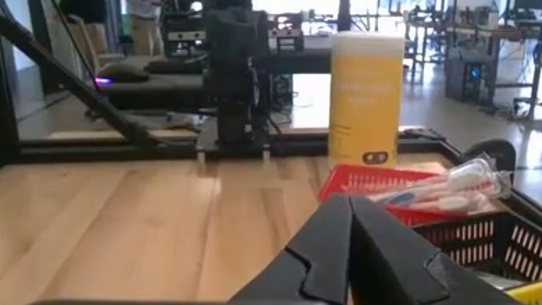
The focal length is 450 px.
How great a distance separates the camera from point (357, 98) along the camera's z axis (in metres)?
0.636

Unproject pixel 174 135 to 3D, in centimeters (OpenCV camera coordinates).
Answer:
(-16.8, -3.0, 81.9)

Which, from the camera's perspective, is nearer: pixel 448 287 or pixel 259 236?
pixel 448 287

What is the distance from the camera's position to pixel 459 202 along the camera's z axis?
43.5cm

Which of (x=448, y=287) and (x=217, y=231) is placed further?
(x=217, y=231)

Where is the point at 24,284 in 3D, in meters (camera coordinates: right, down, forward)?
(-0.224, 0.120, 0.438)

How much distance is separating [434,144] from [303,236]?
30.04 inches

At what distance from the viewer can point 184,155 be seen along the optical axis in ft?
2.530

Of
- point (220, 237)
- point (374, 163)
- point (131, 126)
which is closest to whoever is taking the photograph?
point (220, 237)

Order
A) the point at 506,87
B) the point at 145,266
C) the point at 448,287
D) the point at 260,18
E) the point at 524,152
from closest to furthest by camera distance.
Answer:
the point at 448,287 < the point at 145,266 < the point at 260,18 < the point at 524,152 < the point at 506,87

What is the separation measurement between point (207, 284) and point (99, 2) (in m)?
3.879

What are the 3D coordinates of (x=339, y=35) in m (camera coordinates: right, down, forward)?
(0.100, -0.168, 0.639)

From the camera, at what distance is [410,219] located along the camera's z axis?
1.472ft

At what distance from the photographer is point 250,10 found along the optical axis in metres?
0.593

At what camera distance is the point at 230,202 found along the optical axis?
60.2 cm

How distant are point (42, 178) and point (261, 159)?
32.8cm

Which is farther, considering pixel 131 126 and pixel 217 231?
pixel 131 126

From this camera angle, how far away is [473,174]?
430 mm

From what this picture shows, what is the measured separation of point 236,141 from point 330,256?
697mm

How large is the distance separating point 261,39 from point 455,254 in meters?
0.349

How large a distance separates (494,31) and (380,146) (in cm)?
414.0

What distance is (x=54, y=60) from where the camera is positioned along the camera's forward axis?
0.716 m

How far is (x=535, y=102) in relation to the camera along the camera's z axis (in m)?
4.009
